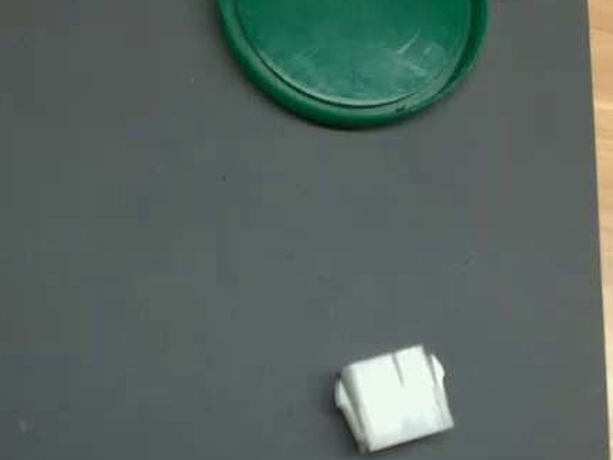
Which has the larger depth value, the green lid seen at (x=353, y=29) or the white terminal seen at (x=395, y=401)?
[A] the white terminal
[B] the green lid
B
Set the gripper width for the white terminal seen at (x=395, y=401): how wide is it?
[A] 11.9 centimeters
[B] 6.0 centimeters
[C] 3.0 centimeters
[D] 1.5 centimeters
C
